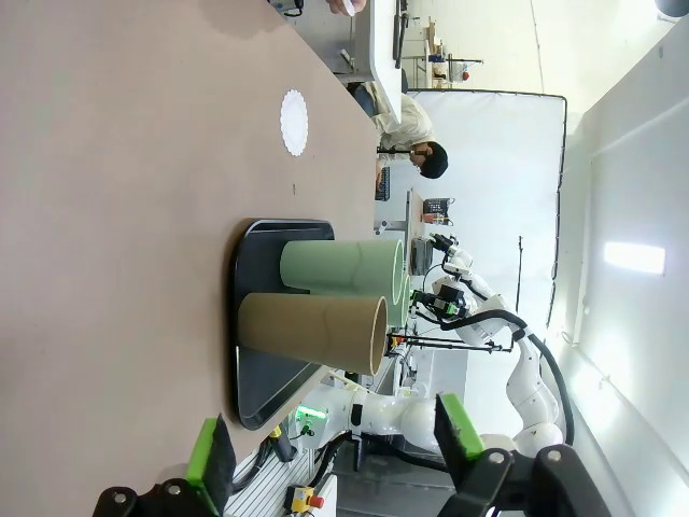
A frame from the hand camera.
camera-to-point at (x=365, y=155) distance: 96 cm
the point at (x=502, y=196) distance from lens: 332 cm
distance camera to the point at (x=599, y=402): 275 cm
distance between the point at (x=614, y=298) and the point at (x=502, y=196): 140 cm
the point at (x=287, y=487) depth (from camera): 97 cm
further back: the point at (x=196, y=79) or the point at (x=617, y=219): the point at (x=617, y=219)
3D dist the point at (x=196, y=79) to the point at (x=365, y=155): 68 cm
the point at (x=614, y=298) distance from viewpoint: 284 cm
